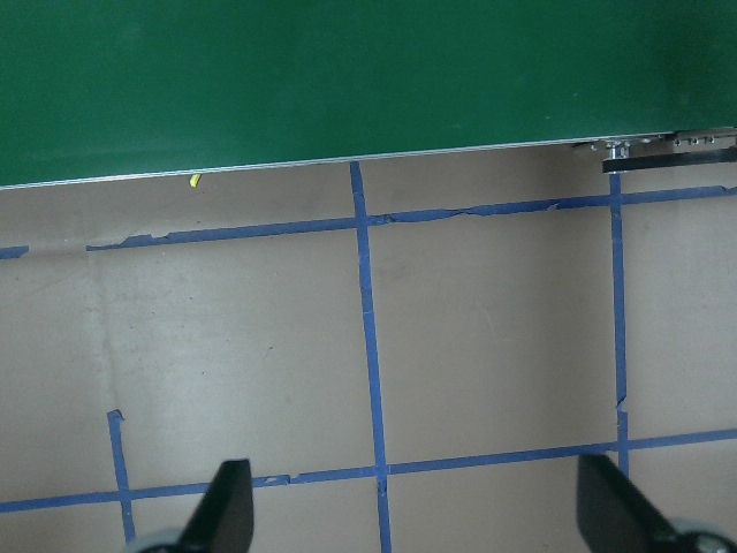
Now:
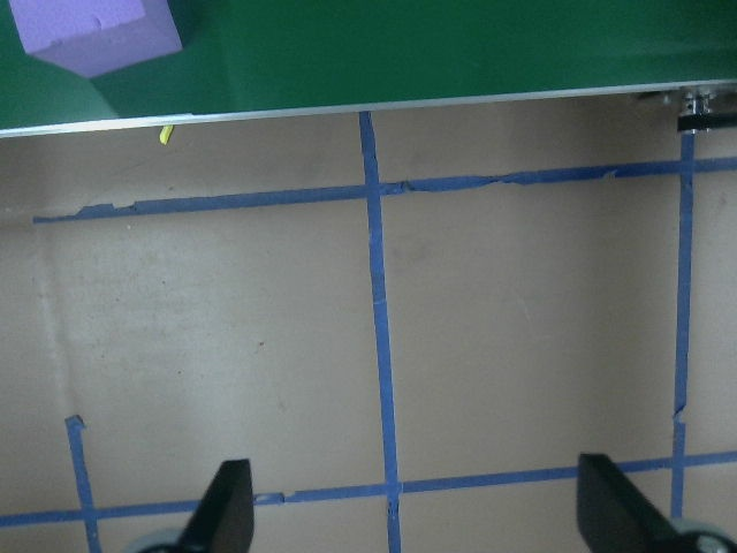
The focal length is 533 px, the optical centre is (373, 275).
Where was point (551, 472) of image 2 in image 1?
[514, 456]
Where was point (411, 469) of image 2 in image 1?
[397, 453]
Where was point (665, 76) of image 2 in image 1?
[583, 132]
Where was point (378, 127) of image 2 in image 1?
[365, 171]
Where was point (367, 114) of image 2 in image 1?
[356, 162]
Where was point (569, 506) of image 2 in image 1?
[531, 485]
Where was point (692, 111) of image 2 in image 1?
[612, 156]
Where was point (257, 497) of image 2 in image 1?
[267, 479]
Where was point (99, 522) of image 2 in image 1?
[133, 502]
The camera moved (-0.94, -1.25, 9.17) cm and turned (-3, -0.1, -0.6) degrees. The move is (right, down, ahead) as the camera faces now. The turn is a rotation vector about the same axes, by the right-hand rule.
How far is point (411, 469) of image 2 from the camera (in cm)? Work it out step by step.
Match in image 1: (397, 453)
Lens distortion: small
Corrected for the turn = (397, 453) rotated by (3, 0.1, 0.6) degrees = (396, 423)
Shift in y = 423 - 469 = -46 px
Pixels from centre = 423 - 275 = 148 px
Depth = (focal length · move down - pixels from centre · move ahead) / shift = (533 · (-1.25) - 148 · 9.17) / (-46) = (-666.25 - 1357.16) / (-46) = -2023.41 / (-46) = 44.0 cm
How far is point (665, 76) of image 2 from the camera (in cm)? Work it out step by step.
Match in image 1: (583, 132)
Lens distortion: small
Corrected for the turn = (583, 132) rotated by (3, 0.1, 0.6) degrees = (589, 104)
Shift in x = 589 - 665 = -76 px
Pixels from centre = 589 - 373 = 216 px
Depth = (focal length · move right - pixels from centre · move ahead) / shift = (533 · (-0.94) - 216 · 9.17) / (-76) = (-501.02 - 1980.72) / (-76) = -2481.74 / (-76) = 32.7 cm
